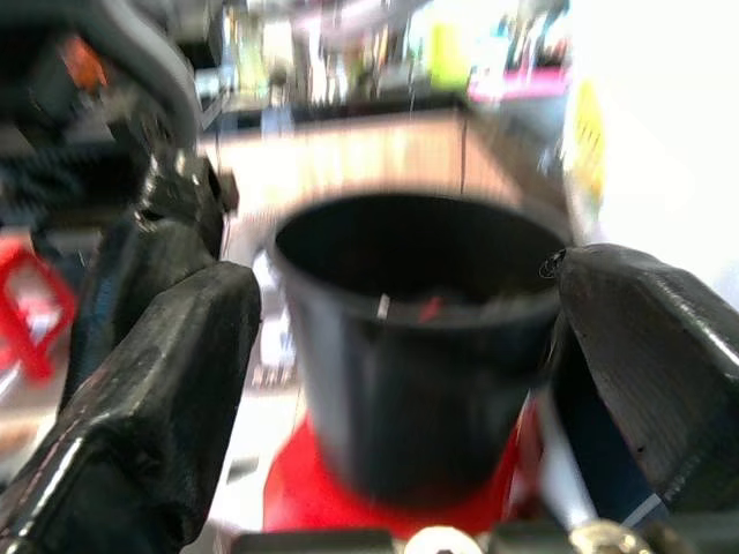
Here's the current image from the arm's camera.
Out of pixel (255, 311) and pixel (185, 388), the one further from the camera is pixel (255, 311).
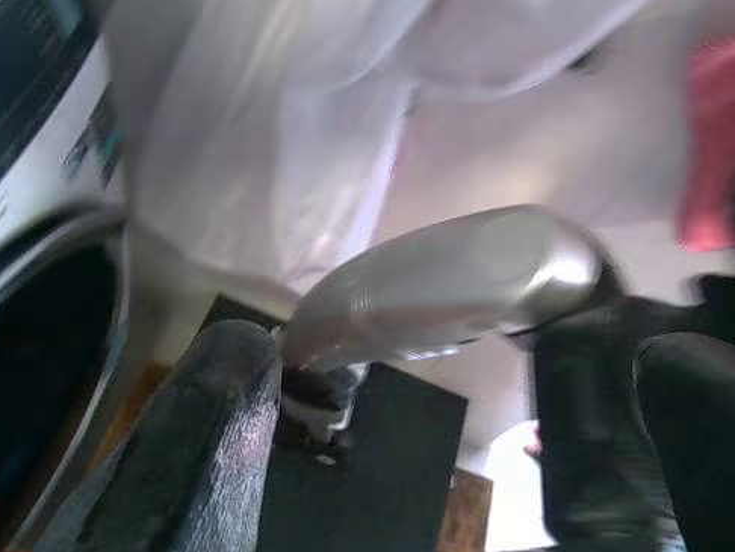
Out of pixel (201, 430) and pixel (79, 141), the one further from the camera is pixel (79, 141).
